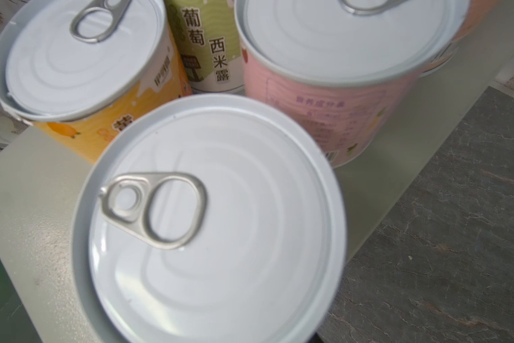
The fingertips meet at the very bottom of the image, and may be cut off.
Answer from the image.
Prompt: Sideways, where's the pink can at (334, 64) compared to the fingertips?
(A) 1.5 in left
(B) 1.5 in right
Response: (B) 1.5 in right

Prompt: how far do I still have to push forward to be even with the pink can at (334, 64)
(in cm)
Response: 2.4 cm

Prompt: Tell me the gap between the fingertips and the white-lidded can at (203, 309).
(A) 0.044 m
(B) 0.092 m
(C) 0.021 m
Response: (A) 0.044 m

